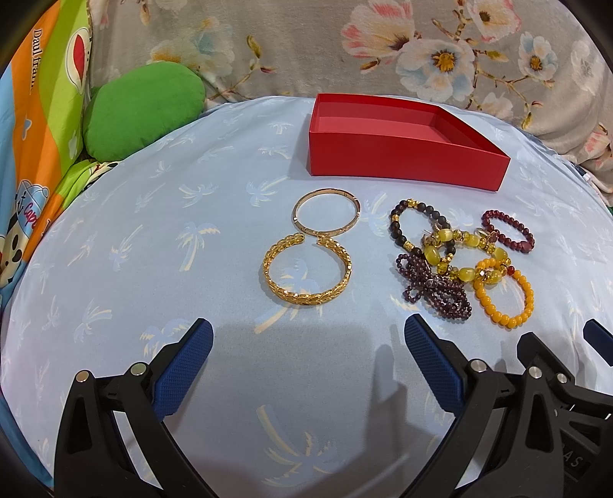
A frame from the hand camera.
3D distance between the surface at (305,81) and the surface at (420,82) ... 0.301 m
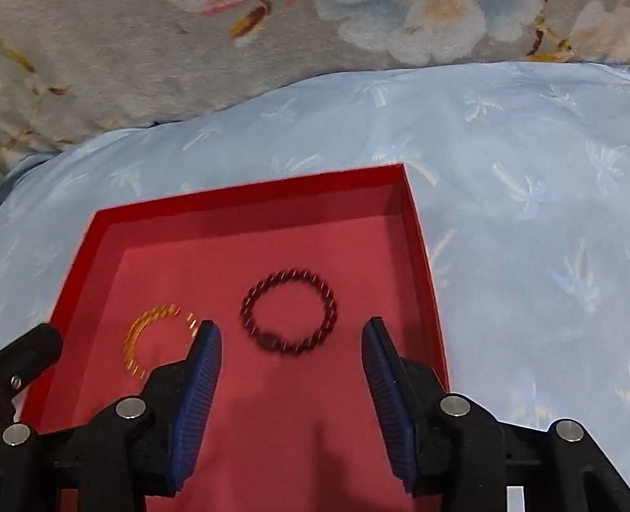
3D distance between the surface at (571,33) and the surface at (523,289) ... 0.302 m
